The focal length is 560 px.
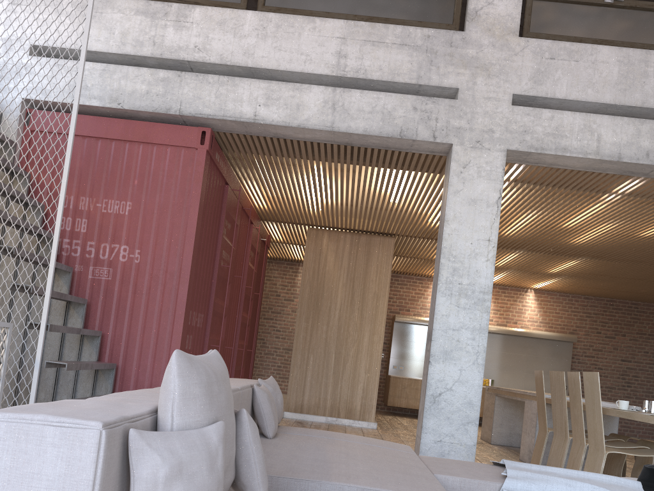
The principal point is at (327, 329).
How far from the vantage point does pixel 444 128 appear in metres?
5.48

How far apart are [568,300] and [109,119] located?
10996 mm

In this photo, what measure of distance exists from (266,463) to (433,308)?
3.11m

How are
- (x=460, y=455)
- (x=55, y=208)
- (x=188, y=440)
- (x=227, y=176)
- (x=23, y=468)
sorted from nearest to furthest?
(x=23, y=468) < (x=188, y=440) < (x=460, y=455) < (x=55, y=208) < (x=227, y=176)

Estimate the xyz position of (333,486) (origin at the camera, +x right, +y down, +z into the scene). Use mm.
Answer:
(31, 726, 2604)

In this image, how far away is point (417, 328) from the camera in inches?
505

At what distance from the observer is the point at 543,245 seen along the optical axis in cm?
900

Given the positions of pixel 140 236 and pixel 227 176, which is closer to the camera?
pixel 140 236

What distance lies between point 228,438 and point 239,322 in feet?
22.0

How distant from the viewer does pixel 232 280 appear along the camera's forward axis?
25.5 ft

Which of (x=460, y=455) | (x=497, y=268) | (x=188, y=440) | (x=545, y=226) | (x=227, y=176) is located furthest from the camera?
(x=497, y=268)

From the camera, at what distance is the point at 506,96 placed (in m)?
5.48

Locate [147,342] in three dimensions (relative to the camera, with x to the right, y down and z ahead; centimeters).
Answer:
(-178, 13, 555)

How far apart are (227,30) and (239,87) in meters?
0.60

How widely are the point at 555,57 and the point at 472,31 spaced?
85 cm

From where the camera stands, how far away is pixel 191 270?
18.3 feet

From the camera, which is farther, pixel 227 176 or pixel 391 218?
pixel 391 218

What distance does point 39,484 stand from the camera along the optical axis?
52.6 inches

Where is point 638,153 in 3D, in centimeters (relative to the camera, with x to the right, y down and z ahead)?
(301, -170, 541)

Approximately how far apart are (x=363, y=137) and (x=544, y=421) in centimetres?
366

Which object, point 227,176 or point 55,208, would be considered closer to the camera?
point 55,208

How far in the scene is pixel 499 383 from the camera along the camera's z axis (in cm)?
1270

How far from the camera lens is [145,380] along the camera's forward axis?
18.2 feet
